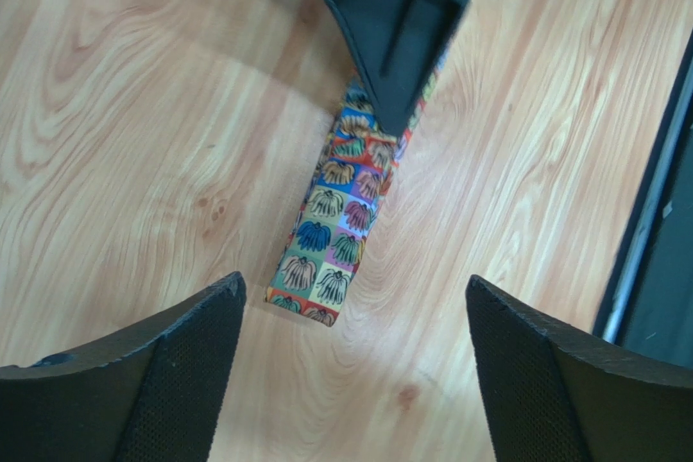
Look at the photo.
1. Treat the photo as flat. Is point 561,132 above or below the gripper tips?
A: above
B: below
A: above
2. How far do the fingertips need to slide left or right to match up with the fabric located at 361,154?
Right by 0.2 centimetres
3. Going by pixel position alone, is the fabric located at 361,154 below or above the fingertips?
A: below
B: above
B: above
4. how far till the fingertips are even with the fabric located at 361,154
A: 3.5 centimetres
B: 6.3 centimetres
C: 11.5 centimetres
C: 11.5 centimetres
